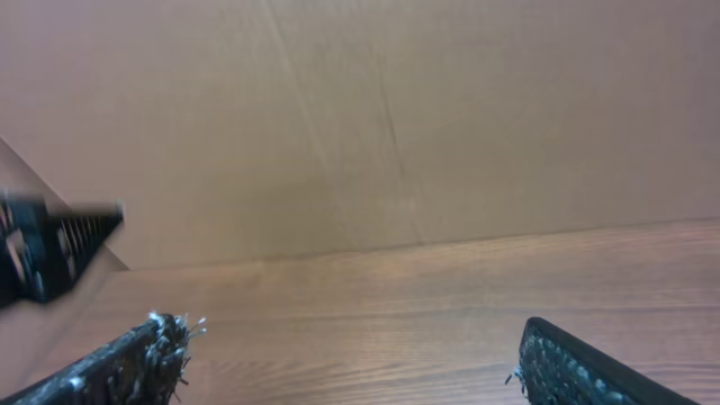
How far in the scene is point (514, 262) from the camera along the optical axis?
26.49 inches

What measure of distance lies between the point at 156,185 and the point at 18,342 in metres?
0.494

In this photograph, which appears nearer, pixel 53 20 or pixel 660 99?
pixel 660 99

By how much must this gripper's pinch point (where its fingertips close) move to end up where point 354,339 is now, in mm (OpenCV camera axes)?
(-3, 212, 556)

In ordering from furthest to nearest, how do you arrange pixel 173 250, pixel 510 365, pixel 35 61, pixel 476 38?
pixel 173 250 → pixel 35 61 → pixel 510 365 → pixel 476 38

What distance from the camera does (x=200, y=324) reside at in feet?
2.586

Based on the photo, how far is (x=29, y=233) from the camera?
23.7 cm

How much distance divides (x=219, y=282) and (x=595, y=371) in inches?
35.68

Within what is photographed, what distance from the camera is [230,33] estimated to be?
0.548 metres

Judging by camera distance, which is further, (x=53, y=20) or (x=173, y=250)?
(x=173, y=250)

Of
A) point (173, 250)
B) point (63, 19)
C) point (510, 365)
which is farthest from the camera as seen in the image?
point (173, 250)

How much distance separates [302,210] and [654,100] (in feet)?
2.026

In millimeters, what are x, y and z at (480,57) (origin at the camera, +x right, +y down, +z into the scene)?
(177, -203, 517)

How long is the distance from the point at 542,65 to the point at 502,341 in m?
0.417

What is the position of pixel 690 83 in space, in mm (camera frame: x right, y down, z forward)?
(457, -160, 496)

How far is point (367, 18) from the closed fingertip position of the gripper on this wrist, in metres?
0.502

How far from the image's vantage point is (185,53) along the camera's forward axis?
1.904 feet

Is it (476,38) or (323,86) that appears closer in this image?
(476,38)

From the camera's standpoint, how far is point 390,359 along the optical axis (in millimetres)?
603

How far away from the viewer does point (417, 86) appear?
0.559 metres

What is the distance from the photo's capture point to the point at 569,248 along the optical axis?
2.168 feet

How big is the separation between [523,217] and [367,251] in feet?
1.069

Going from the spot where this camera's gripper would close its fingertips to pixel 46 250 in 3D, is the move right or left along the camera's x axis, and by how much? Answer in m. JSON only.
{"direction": "left", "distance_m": 0.206}

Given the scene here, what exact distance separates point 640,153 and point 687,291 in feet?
0.719

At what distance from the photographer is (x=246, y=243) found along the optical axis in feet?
2.833

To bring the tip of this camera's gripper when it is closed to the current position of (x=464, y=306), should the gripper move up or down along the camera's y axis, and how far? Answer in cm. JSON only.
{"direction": "down", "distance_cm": 15.0}

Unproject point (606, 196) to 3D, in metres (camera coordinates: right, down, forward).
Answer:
(0.437, -0.008, 0.633)
